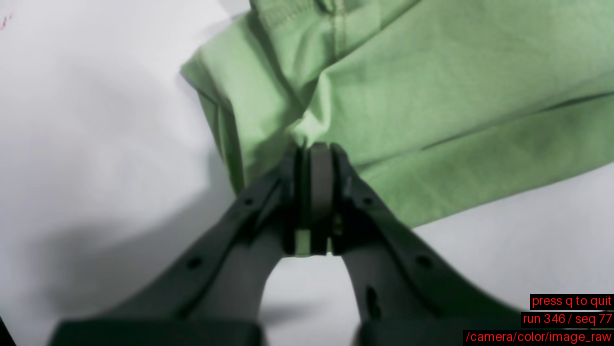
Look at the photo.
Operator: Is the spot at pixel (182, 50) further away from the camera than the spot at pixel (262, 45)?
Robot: Yes.
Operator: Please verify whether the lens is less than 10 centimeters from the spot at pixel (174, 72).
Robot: No.
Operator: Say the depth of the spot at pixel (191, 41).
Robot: Measured from the camera, the spot at pixel (191, 41) is 16.1 centimeters away.
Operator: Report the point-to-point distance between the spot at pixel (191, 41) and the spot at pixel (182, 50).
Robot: The straight-line distance between the spot at pixel (191, 41) and the spot at pixel (182, 50) is 0.9 centimeters.
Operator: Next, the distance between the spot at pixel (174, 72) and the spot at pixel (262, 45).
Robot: Measured in 3D, the distance from the spot at pixel (174, 72) to the spot at pixel (262, 45) is 6.9 centimeters.
